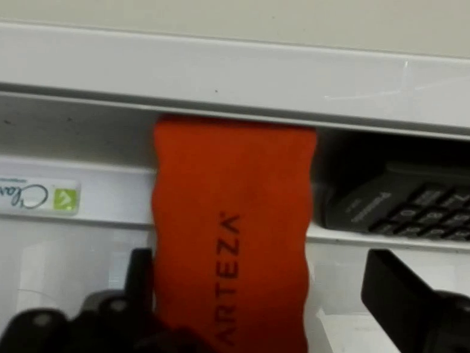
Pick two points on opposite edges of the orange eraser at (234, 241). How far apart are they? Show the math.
True span ~ 5.3 cm
Opposite edges: (156, 238), (305, 245)
Span in the image = sqrt((305 - 156)**2 + (245 - 238)**2) = 149 px
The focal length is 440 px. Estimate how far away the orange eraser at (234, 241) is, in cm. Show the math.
Depth = focal length * true span / span in the image = 440 * 5.3 / 149 = 15.7 cm
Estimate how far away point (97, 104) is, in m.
0.14
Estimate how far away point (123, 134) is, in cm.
16.3
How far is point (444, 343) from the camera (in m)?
0.10
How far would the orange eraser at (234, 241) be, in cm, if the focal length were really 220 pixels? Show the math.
Depth = focal length * true span / span in the image = 220 * 5.3 / 149 = 7.8 cm
